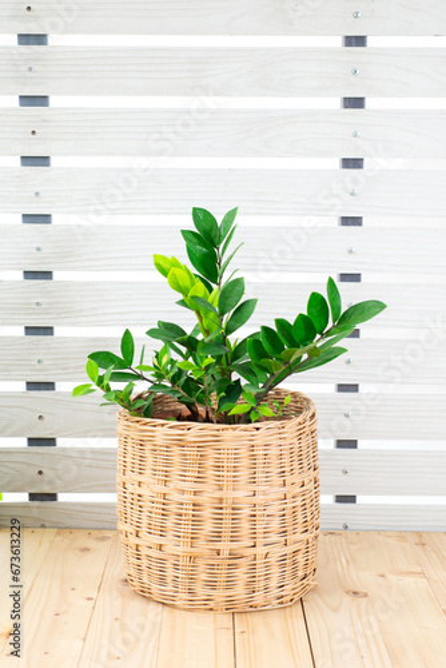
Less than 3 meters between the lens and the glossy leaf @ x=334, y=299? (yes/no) Yes.
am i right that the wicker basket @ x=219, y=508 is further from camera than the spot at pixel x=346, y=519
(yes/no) No.
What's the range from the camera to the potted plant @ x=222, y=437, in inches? 53.4 inches.
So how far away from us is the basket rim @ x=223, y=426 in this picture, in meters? 1.368 meters.
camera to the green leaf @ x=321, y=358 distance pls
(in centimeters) 138.3 centimeters.
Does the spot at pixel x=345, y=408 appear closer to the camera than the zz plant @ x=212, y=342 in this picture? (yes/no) No.
